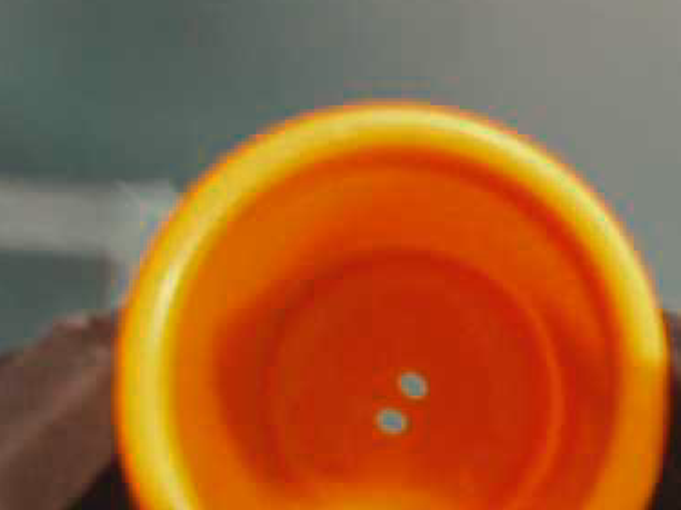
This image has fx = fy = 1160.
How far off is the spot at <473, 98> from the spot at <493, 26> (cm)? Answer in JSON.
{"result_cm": 1.7}
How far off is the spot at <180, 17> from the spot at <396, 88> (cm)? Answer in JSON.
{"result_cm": 4.8}
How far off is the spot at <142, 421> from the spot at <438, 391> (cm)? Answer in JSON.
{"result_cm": 5.3}
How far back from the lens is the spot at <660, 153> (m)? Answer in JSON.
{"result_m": 0.251}
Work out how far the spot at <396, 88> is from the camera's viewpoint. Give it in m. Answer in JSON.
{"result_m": 0.247}
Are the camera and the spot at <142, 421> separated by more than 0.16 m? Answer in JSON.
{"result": false}
